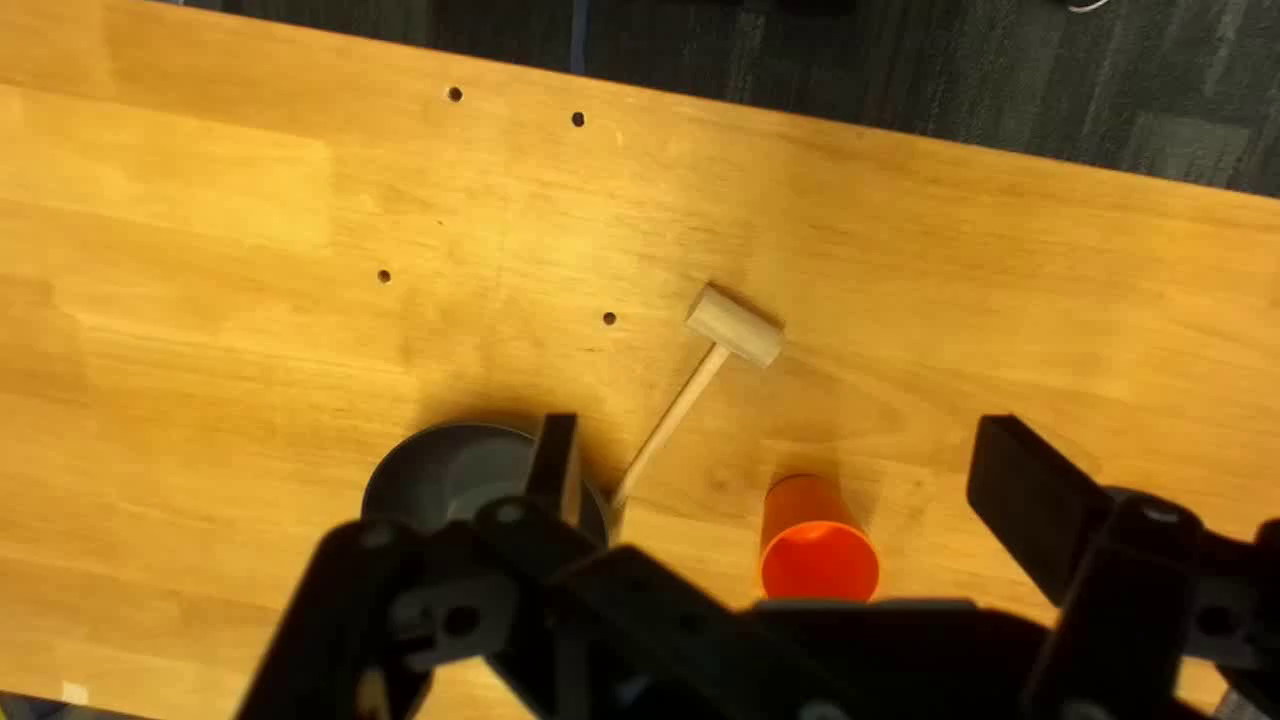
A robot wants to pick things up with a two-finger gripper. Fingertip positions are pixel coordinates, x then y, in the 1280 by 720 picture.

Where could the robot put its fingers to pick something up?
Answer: [[676, 326], [791, 320]]

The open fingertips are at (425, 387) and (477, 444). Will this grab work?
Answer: Yes

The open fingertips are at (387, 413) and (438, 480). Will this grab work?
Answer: Yes

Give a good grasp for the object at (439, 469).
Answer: [[367, 454], [448, 518]]

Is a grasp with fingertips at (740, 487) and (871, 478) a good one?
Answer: No

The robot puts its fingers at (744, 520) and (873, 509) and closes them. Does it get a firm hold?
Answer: Yes

